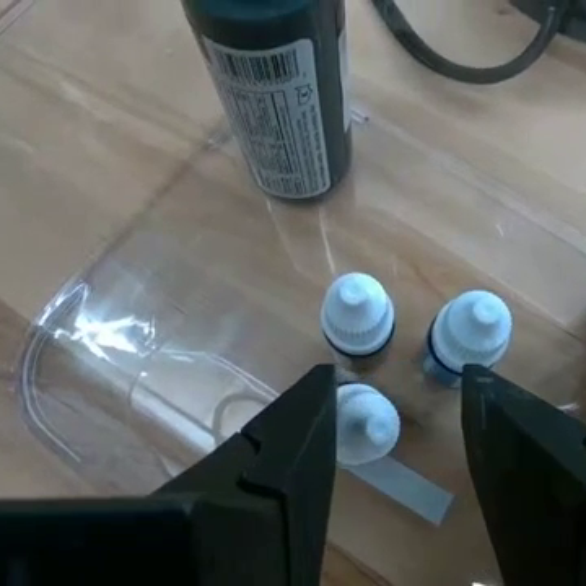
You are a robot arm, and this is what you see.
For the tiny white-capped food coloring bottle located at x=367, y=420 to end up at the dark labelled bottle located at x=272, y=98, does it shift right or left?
left
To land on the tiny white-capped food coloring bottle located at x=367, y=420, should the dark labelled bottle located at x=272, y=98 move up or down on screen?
down
